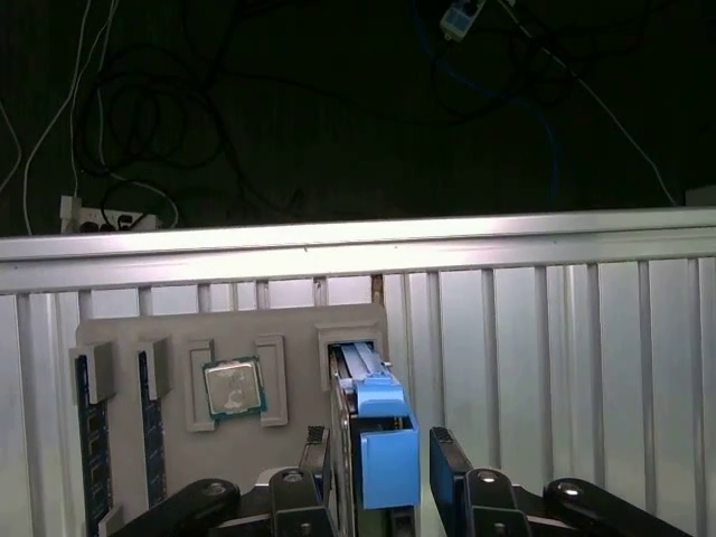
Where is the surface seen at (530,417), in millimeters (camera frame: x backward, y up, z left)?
(-321, -105, -126)

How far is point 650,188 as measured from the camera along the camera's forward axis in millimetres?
1197

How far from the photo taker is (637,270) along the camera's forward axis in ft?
1.07

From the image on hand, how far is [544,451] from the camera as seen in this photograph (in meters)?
0.32

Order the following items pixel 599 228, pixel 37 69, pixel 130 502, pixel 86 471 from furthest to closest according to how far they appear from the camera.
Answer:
pixel 37 69 → pixel 599 228 → pixel 130 502 → pixel 86 471

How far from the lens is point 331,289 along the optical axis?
309mm

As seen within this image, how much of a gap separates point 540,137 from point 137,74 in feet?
3.46

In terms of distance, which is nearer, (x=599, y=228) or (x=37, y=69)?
(x=599, y=228)

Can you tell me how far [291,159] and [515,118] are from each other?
599mm

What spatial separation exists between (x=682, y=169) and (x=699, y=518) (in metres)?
1.18

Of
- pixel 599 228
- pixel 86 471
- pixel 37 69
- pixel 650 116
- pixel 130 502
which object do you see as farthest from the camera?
pixel 650 116

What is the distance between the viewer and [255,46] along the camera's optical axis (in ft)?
3.64

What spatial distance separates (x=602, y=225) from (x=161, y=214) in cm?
104.8

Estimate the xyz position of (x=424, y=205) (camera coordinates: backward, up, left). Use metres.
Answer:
(-1.151, 0.180, -0.172)

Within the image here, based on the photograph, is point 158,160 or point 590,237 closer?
point 590,237

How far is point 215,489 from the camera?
3.98 inches

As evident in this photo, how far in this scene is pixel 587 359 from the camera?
32.4 cm

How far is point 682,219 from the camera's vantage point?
32.5 cm

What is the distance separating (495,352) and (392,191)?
86.9 centimetres

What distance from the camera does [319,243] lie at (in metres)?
0.31

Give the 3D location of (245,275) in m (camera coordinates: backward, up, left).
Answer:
(-0.304, -0.001, 0.077)

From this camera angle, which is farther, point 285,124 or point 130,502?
point 285,124

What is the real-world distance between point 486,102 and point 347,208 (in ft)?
1.52
